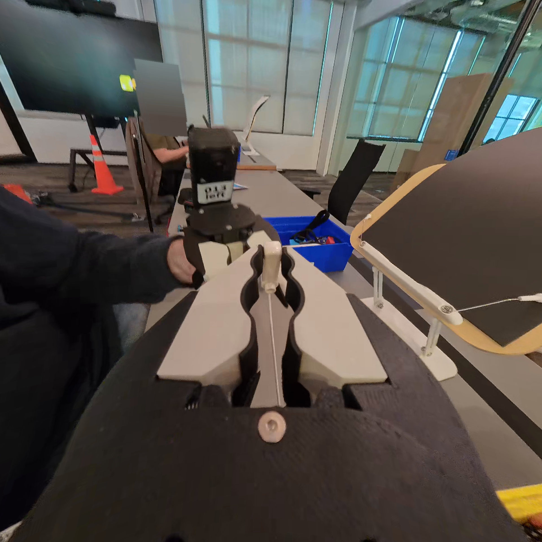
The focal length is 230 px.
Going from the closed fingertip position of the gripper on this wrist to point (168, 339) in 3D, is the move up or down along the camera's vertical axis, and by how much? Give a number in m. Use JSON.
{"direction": "down", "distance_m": 0.037}

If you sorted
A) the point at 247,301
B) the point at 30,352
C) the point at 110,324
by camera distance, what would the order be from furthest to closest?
the point at 110,324, the point at 30,352, the point at 247,301

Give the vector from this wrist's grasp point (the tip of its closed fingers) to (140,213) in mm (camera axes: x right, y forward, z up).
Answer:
(-1578, 2590, 678)

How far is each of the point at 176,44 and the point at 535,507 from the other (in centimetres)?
575.3

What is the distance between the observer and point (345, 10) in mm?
4008

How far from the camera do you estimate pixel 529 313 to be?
0.868ft

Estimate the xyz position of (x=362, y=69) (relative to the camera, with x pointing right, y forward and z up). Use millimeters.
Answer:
(1759, 4354, 3851)

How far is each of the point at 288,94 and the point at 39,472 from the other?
581.3cm

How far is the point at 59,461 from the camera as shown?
11.74 inches

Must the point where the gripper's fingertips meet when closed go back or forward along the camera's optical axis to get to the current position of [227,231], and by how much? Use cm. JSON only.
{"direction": "forward", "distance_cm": 8.9}

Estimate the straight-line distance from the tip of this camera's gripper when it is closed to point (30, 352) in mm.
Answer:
337

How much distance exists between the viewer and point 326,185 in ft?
14.709

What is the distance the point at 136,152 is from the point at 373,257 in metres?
1.992

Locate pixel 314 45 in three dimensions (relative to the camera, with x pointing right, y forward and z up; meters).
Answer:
(0.813, 4.269, 4.237)

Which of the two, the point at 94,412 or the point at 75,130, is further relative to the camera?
the point at 75,130

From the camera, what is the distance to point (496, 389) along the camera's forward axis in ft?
1.325

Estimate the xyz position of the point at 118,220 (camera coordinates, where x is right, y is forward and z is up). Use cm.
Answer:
(-172.0, 255.8, 57.0)

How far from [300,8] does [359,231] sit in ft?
18.642

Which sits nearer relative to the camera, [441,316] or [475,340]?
[475,340]

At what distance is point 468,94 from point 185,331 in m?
4.273

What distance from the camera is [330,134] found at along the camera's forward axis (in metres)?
4.821

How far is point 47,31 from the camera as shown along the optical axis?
249.8 centimetres

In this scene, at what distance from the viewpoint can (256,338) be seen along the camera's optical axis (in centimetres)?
8.1

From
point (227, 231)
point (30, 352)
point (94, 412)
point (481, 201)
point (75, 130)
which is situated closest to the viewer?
point (94, 412)

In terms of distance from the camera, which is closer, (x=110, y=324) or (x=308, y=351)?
(x=308, y=351)

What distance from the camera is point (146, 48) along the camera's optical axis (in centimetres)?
275.3

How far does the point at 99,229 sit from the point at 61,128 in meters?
3.003
